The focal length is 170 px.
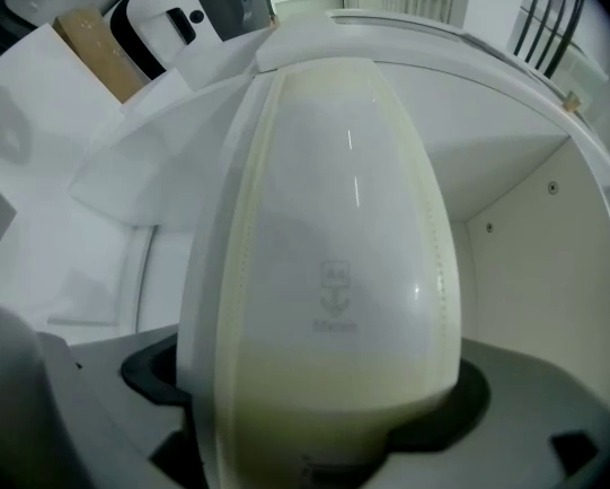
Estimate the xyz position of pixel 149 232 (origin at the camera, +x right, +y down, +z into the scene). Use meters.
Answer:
(-0.421, -0.034, 0.357)

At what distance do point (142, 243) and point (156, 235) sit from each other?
0.043 metres

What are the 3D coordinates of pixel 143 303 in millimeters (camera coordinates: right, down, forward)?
(-406, 151, 313)

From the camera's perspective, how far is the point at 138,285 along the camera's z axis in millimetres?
316

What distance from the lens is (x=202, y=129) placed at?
0.396ft

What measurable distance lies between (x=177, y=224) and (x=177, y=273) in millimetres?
114

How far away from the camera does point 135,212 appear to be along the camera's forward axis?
272 mm

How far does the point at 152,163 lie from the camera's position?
0.150m

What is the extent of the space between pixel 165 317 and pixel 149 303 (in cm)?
7.7

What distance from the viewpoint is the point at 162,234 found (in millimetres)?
369

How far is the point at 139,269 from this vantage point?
0.325 meters

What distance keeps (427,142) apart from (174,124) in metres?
0.231

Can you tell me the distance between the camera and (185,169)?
17.1 cm

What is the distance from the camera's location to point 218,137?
0.132 m

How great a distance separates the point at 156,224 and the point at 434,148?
1.787 ft

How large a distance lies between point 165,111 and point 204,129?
4.0 cm

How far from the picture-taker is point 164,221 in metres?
0.324

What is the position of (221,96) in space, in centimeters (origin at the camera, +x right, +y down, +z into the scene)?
(-6.0, -11.1, 9.4)
